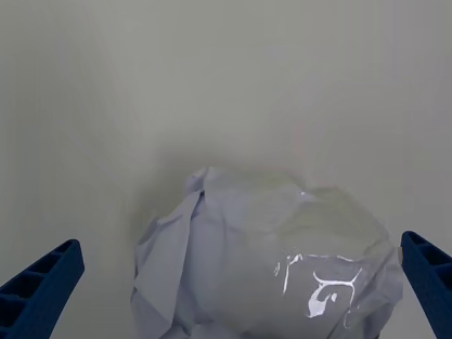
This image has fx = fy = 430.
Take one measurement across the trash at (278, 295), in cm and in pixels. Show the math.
True size ≈ 7.2 cm
Edge pixels: (135, 282), (394, 306)
Apparent size = √((394 - 135)² + (306 - 282)²) = 260 px
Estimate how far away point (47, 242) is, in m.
0.150
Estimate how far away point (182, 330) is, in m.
0.108
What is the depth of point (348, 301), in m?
0.108
